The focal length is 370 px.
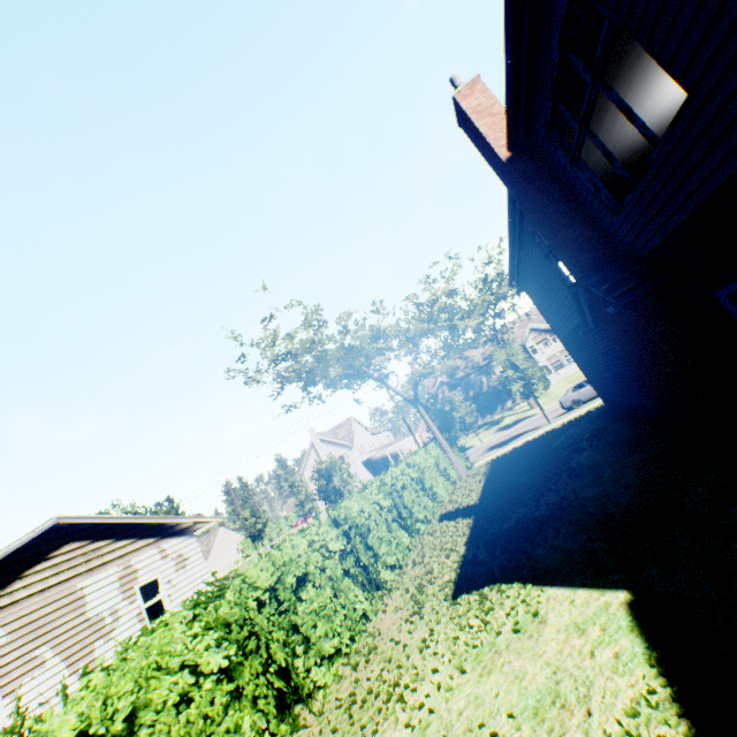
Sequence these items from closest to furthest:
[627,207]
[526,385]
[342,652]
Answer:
[627,207] < [342,652] < [526,385]

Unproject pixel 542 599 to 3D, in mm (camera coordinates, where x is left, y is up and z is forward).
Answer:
(-2561, -3390, 5410)

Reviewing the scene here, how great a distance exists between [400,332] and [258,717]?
67.0ft

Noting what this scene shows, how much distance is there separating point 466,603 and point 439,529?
5954mm

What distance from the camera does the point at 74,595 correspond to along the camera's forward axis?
39.0 ft

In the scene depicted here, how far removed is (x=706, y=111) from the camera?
3492 millimetres

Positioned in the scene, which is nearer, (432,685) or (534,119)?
(432,685)

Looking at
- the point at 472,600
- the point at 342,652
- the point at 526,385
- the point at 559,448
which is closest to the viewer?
the point at 472,600

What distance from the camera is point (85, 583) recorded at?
12.3 metres

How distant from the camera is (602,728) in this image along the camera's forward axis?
10.4 feet

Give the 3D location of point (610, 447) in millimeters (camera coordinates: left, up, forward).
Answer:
(-6635, -2159, 10086)

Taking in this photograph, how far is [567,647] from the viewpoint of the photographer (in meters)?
4.26

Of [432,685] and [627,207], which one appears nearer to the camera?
[432,685]

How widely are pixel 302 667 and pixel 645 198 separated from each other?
8903mm

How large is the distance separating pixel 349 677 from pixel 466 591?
2.49 m

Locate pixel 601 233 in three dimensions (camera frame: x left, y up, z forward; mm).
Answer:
(-4262, 2473, 6734)

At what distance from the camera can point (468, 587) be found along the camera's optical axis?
7.07 meters

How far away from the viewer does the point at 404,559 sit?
1091 centimetres

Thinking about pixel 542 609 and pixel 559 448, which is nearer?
pixel 542 609

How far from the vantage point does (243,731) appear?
477 centimetres

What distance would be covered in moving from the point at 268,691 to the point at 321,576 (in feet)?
7.46

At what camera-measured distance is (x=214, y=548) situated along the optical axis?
73250 millimetres

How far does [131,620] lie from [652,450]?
16.8m
